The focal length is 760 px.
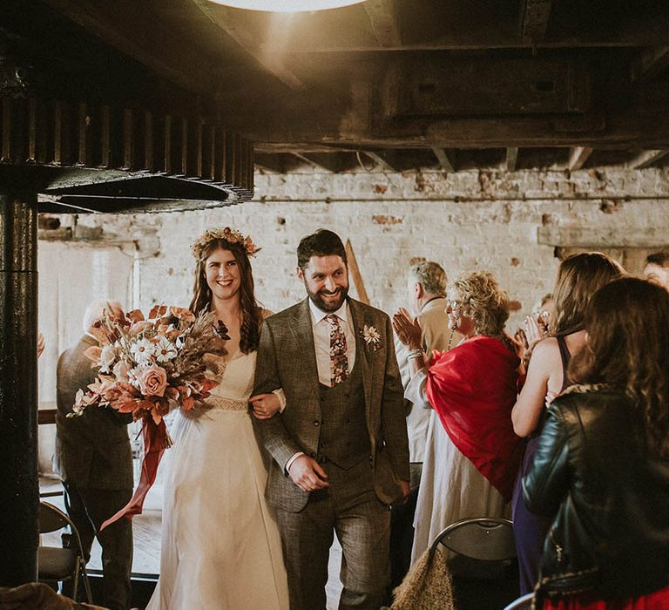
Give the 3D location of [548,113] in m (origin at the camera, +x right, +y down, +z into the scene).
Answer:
(0.99, -0.89, 3.52)

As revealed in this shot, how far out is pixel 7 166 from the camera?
2.36m

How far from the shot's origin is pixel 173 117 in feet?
7.74

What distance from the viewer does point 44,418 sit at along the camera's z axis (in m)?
4.96

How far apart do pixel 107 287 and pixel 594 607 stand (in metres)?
6.84

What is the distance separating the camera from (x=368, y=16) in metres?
2.93

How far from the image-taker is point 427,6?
293 centimetres

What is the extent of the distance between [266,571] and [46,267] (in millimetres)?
5852

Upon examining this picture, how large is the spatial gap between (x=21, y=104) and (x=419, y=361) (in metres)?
2.39

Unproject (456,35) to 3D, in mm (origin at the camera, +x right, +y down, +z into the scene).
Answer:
(472, -1046, 2947)

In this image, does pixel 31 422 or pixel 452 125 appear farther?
pixel 452 125

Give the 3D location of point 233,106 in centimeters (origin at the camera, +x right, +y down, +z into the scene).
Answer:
(-48, -94, 359)

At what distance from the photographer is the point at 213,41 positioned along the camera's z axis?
126 inches

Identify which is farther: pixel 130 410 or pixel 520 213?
pixel 520 213

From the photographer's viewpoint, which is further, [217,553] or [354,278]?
[354,278]

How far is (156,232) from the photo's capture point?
796cm

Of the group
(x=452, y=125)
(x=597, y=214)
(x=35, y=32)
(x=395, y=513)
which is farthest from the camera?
(x=597, y=214)

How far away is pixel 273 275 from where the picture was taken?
7.70 meters

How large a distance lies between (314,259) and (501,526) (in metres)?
1.29

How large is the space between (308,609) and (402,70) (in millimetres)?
2400

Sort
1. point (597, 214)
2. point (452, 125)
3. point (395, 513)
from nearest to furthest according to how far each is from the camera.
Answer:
1. point (452, 125)
2. point (395, 513)
3. point (597, 214)

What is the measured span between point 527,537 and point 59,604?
1636mm

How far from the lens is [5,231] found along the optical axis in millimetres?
2514
